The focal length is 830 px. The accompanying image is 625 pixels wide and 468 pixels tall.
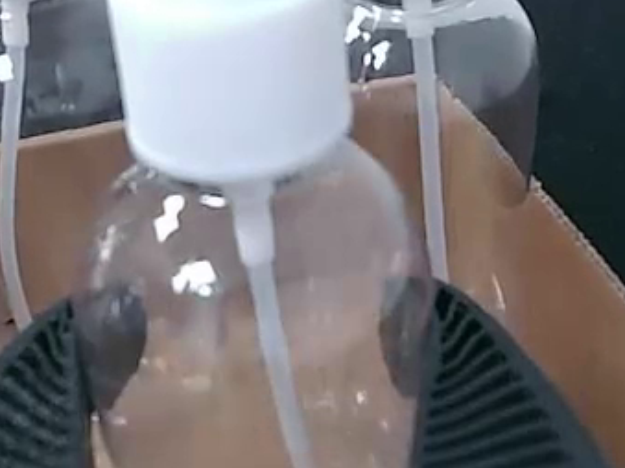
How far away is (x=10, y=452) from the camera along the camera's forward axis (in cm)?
9.4

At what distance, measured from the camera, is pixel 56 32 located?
142 mm

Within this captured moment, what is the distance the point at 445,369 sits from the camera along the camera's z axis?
4.18 inches

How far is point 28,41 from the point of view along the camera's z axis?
5.55 inches

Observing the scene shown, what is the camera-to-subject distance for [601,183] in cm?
22.8

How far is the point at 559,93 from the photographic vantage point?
25.9 centimetres

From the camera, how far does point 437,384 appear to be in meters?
0.104

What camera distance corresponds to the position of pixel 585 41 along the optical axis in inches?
10.92

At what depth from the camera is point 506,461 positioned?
93 millimetres
